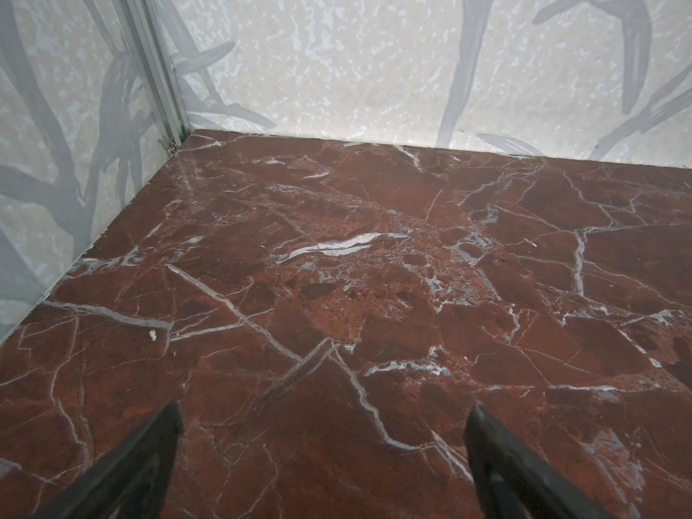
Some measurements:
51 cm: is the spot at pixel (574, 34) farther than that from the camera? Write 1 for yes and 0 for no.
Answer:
0
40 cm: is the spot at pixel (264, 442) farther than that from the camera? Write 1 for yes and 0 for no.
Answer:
0
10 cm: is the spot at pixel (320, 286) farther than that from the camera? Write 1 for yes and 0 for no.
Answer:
1
